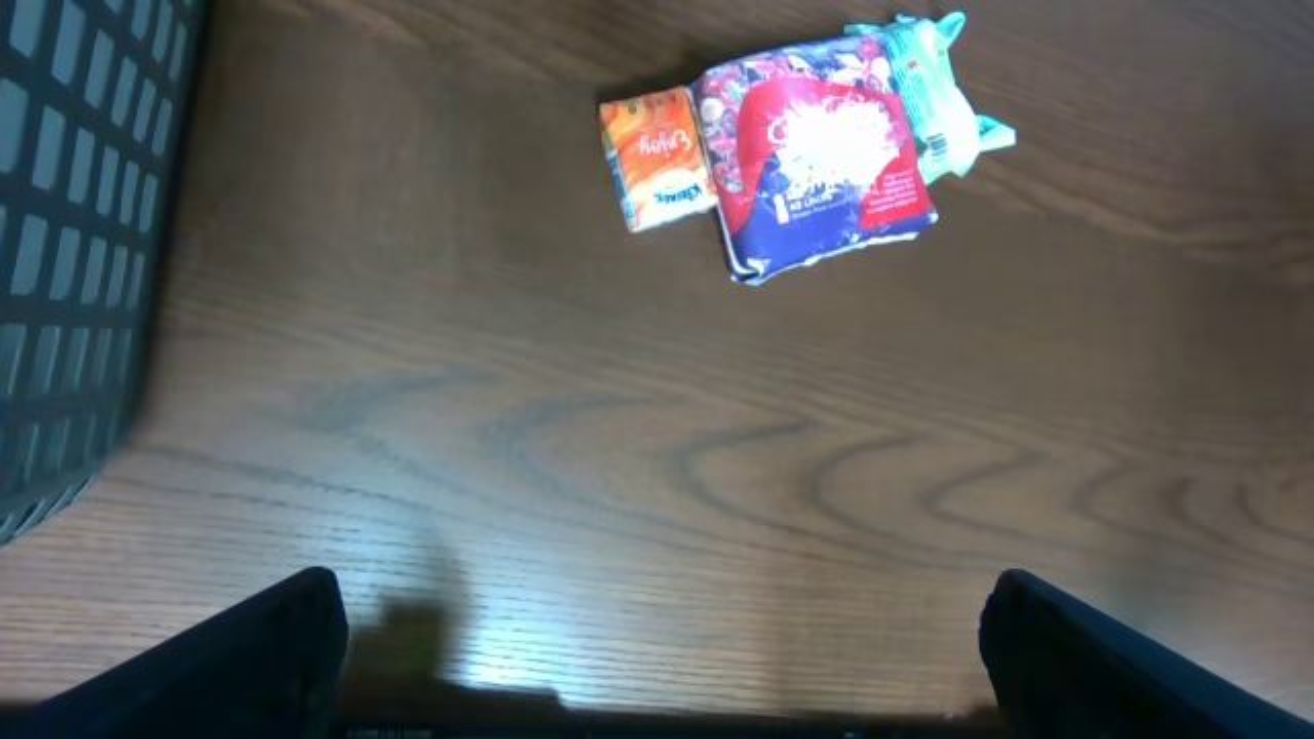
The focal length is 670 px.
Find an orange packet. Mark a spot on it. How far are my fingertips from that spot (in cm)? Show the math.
Where the fingertips would meet: at (655, 607), depth ≈ 9.5 cm
Orange packet: at (649, 126), depth ≈ 38.5 cm
Ahead = object depth - fingertip depth = 38.5 - 9.5 = 29.0 cm
Right of the fingertips ≈ -0.6 cm
Down from the fingertips ≈ -17.5 cm
Distance = √(ahead² + right² + down²) = √(29.0² + (-0.6)² + (-17.5)²) = 33.9 cm
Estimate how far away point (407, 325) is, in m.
0.39
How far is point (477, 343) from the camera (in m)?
0.40
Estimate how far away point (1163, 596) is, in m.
0.54
